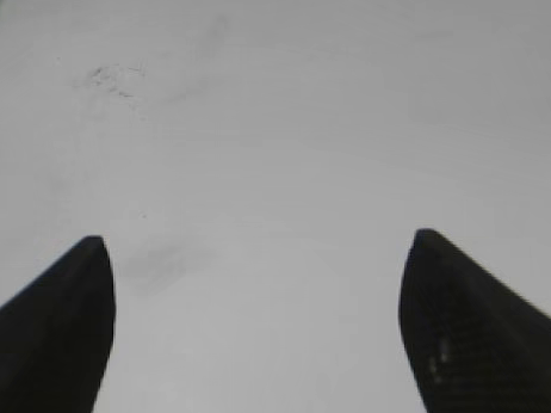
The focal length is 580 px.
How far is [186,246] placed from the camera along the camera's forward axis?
38.3 centimetres

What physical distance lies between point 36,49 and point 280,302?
0.33 meters

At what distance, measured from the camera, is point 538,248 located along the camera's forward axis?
1.158 ft

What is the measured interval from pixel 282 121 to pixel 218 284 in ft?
0.44

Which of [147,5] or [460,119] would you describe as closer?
[460,119]

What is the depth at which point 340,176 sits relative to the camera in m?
0.40

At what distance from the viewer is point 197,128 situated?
43.6cm

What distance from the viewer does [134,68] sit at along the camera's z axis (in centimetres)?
48.0

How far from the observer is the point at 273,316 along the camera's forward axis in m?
0.35

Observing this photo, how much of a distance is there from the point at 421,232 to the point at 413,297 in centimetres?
25.4

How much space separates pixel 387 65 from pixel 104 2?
27.4 cm

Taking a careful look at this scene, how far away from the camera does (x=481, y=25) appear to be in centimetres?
45.5

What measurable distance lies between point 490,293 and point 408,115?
0.34m

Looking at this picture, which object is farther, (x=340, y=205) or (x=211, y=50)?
(x=211, y=50)

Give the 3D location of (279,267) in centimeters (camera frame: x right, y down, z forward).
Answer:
(0.3, 3.8, 36.7)

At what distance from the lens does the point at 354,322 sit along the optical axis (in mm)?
343

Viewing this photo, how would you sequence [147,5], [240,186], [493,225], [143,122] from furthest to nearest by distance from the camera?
1. [147,5]
2. [143,122]
3. [240,186]
4. [493,225]

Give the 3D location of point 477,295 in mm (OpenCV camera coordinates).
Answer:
(32, 14, 96)

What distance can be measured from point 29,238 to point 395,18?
0.33 meters

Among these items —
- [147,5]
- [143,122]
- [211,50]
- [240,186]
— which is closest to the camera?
[240,186]

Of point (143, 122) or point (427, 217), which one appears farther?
point (143, 122)

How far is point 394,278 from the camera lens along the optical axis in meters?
0.35

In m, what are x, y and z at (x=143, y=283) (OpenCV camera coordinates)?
(-0.083, 0.048, 0.373)
